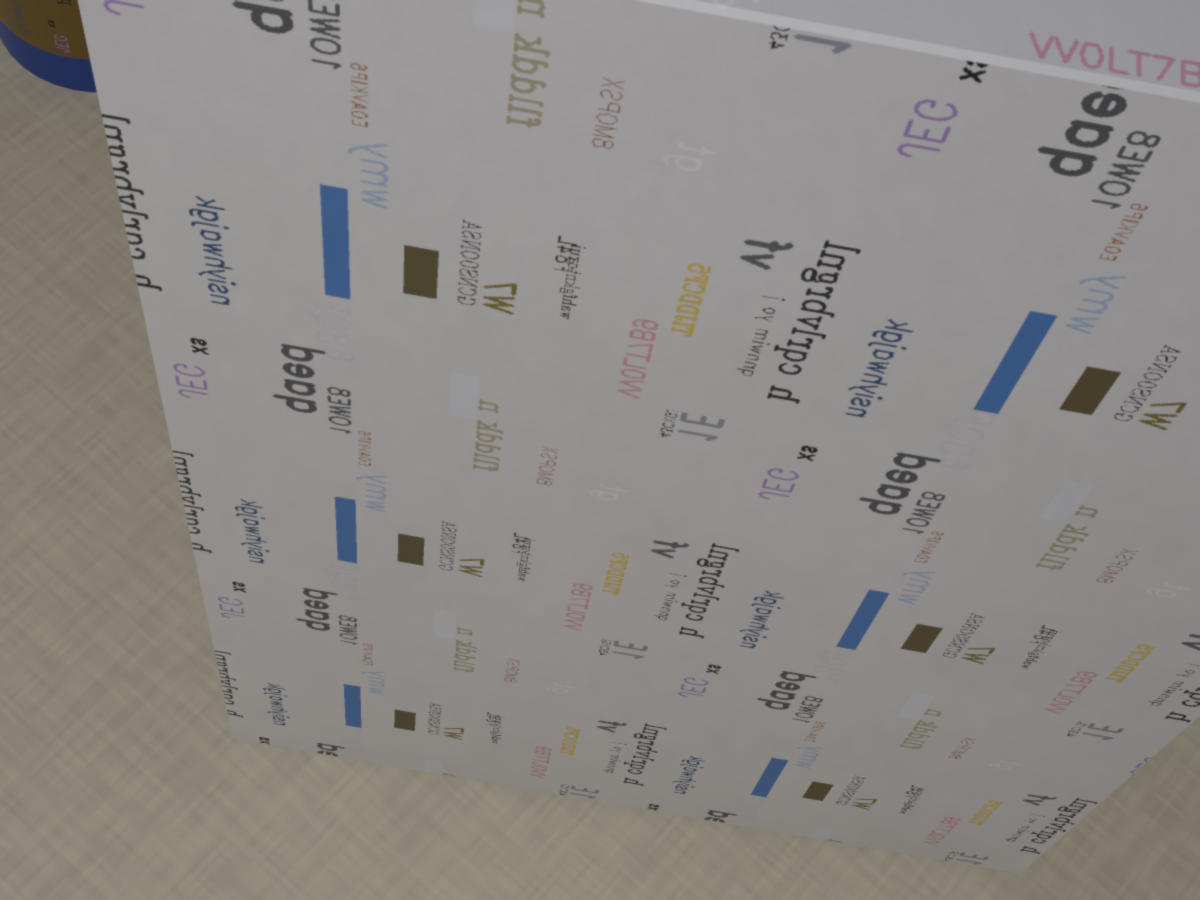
Prompt: how far away is the surface at column 717, row 579 from the camera in this shot
Response: 13.6in.

Prompt: Compared with the surface at column 192, row 612, is the surface at column 879, row 179 farther from the camera?
Response: No.

Prompt: Please estimate how far the surface at column 480, row 707 lies from the surface at column 192, row 612.
Response: 3.8in.

